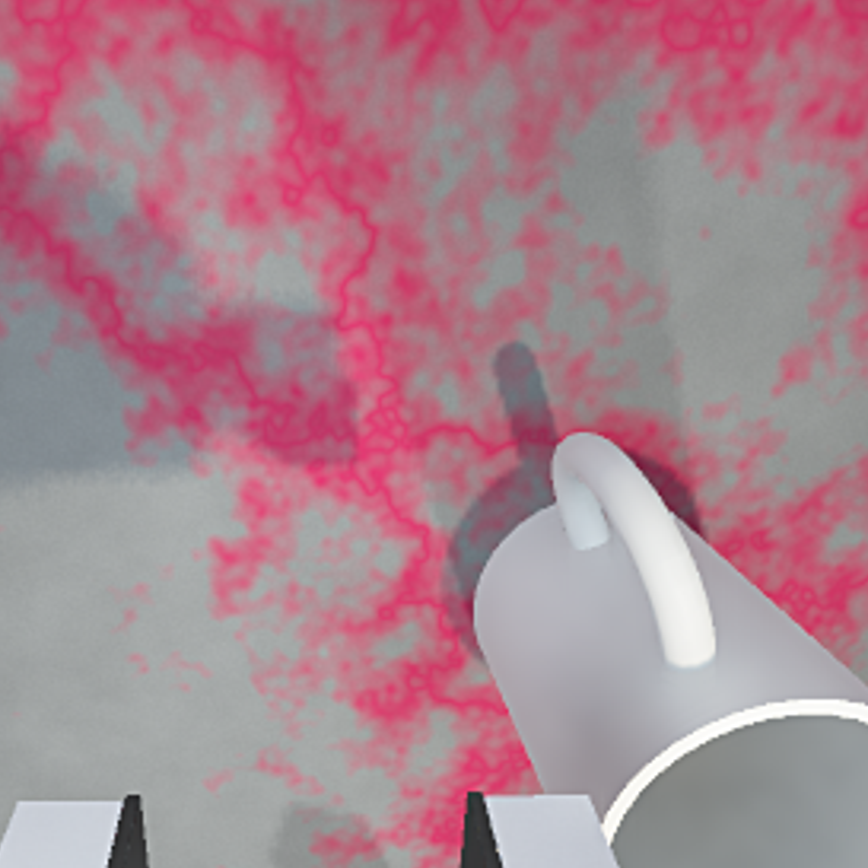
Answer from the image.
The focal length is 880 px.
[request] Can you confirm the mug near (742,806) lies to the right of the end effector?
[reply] Yes
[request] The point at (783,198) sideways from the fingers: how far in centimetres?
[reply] 11.7 centimetres right
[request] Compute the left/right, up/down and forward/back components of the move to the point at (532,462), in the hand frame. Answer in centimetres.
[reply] 6.2 centimetres right, 0.4 centimetres up, 13.3 centimetres forward
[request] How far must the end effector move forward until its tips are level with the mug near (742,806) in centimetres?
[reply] About 7.2 centimetres
